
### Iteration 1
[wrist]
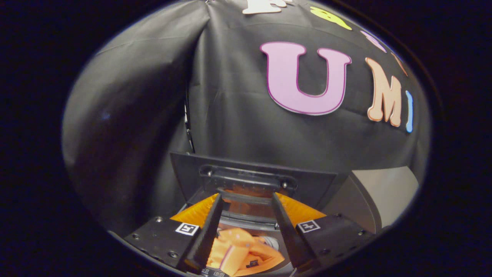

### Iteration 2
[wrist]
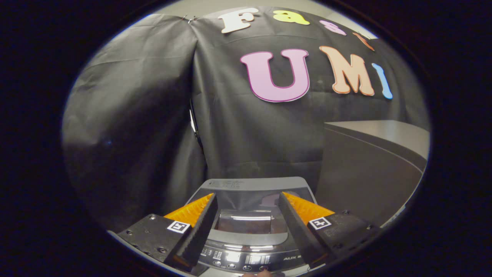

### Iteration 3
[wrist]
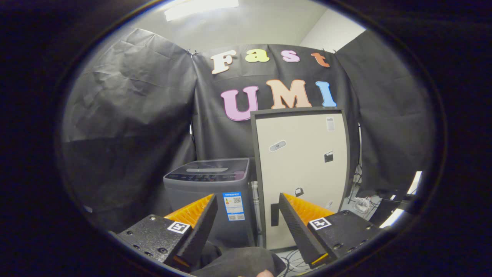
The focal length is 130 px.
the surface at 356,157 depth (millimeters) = 647
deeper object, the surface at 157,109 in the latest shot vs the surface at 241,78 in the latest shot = surface at 241,78 in the latest shot
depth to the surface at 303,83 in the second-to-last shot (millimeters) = 271
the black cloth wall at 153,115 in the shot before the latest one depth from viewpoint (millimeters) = 266
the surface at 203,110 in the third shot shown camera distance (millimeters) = 651
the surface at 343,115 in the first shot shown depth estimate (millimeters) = 325
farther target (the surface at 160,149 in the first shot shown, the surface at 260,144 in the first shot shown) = surface at 260,144 in the first shot shown
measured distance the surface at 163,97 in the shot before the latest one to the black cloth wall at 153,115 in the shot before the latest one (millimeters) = 65
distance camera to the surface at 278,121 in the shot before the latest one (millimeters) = 319
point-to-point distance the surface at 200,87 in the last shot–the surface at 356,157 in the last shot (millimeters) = 1165
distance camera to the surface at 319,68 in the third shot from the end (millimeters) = 277
